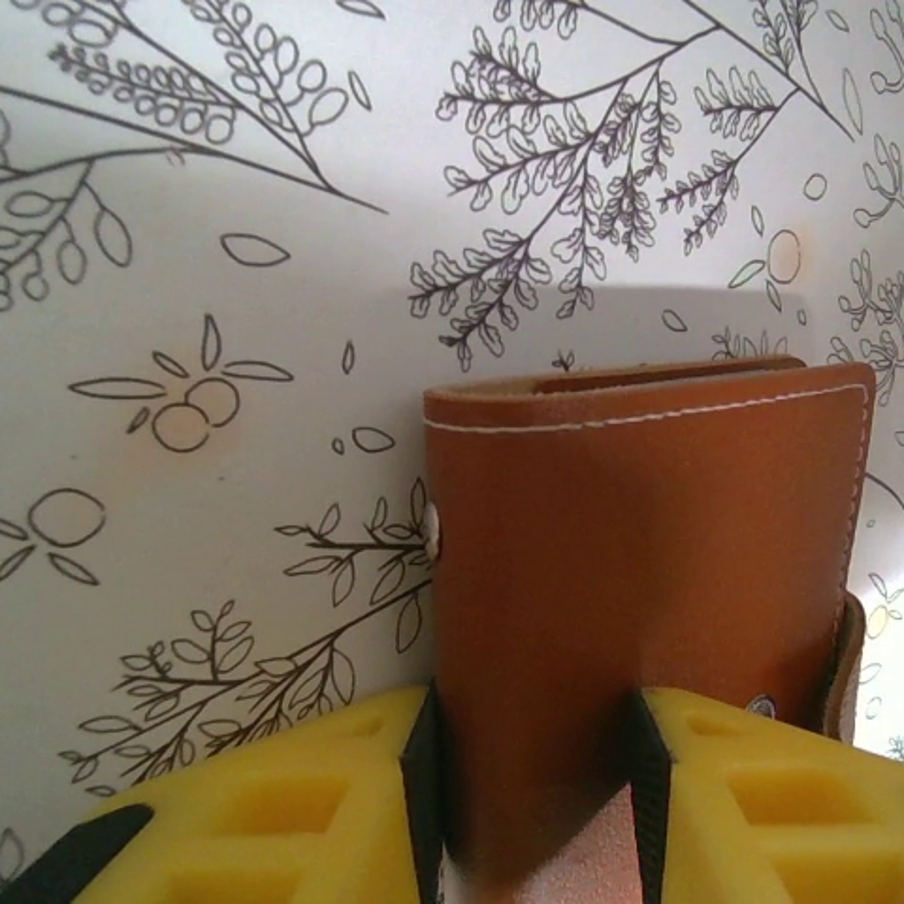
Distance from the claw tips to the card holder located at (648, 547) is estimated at 2.7 centimetres.
